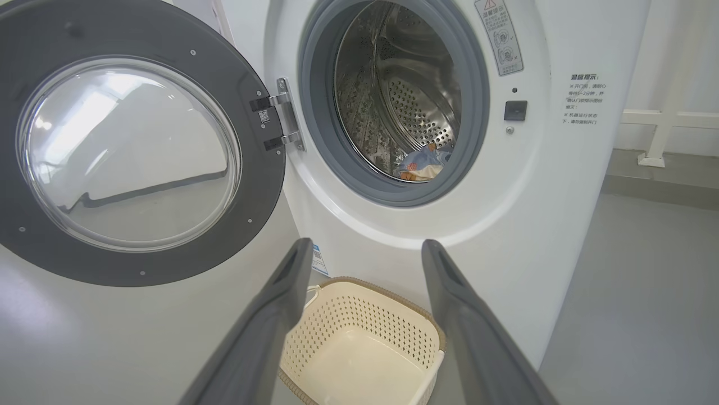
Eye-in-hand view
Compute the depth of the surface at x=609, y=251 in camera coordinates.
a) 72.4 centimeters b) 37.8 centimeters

a) 72.4 centimeters

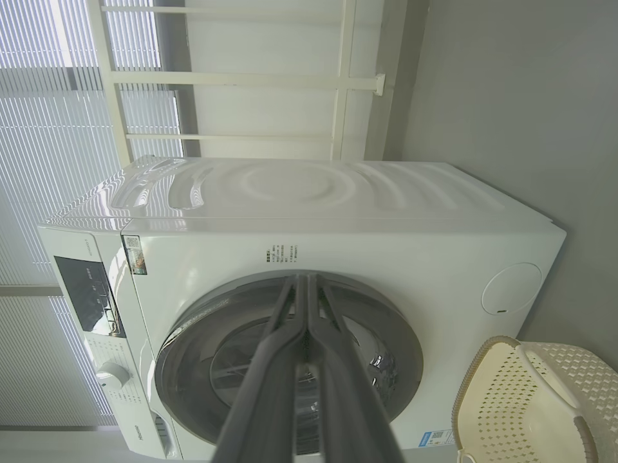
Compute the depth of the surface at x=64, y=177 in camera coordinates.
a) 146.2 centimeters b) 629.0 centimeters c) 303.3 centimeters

a) 146.2 centimeters

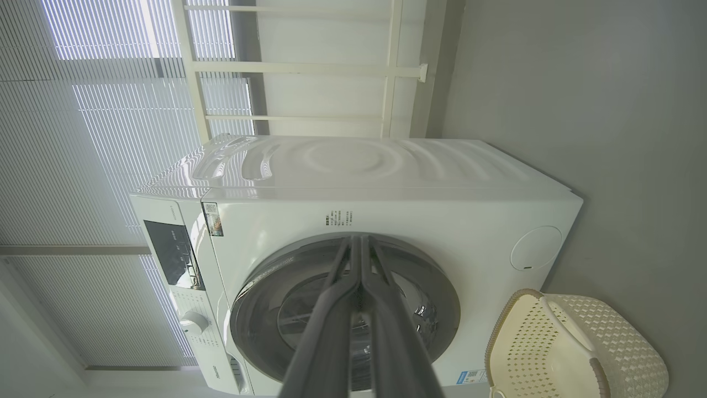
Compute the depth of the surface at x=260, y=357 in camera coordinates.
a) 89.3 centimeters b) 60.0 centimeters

b) 60.0 centimeters

